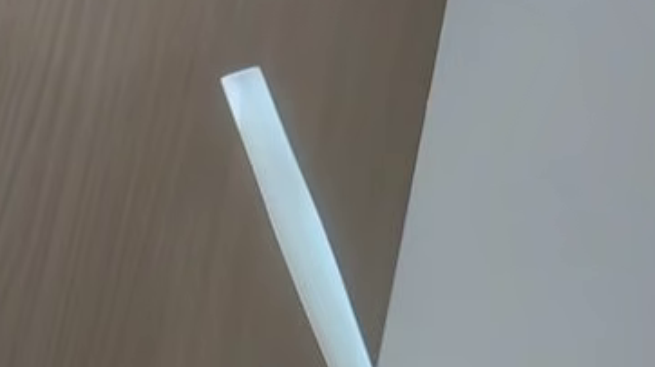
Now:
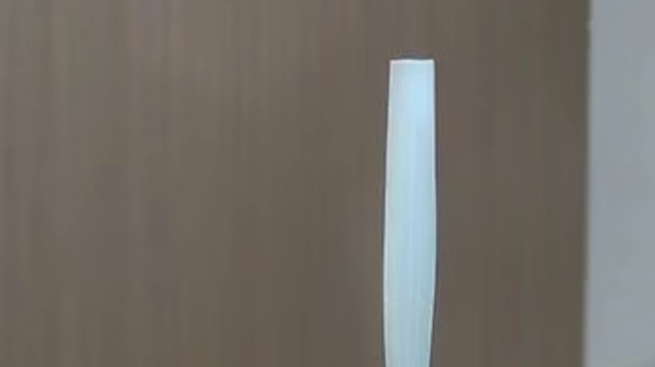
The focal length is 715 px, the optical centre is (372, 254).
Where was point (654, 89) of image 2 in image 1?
[517, 161]
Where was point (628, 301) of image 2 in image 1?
[466, 359]
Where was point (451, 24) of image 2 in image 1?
[340, 59]
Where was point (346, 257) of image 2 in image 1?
[199, 274]
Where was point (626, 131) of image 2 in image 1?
[486, 195]
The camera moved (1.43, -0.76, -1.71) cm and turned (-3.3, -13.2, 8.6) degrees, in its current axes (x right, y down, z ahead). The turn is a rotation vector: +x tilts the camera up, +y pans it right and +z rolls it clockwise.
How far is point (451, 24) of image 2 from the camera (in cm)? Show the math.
Match in image 1: (340, 59)
Lens distortion: small
Corrected for the turn = (340, 59) rotated by (3.3, 13.2, -8.6) degrees = (473, 6)
Shift in x = 473 - 451 = 22 px
Pixels from centre = 473 - 372 = 101 px
Depth = (focal length * move right - pixels from centre * move ahead) / shift = (715 * 1.43 - 101 * (-1.71)) / 22 = (1022.45 - (-172.71)) / 22 = 1195.16 / 22 = 54.3 cm
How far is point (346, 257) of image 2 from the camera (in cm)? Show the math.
Match in image 1: (199, 274)
Lens distortion: small
Corrected for the turn = (199, 274) rotated by (3.3, 13.2, -8.6) degrees = (368, 246)
Shift in x = 368 - 346 = 22 px
Pixels from centre = 368 - 372 = -4 px
Depth = (focal length * move right - pixels from centre * move ahead) / shift = (715 * 1.43 - (-4) * (-1.71)) / 22 = (1022.45 - 6.84) / 22 = 1015.61 / 22 = 46.2 cm
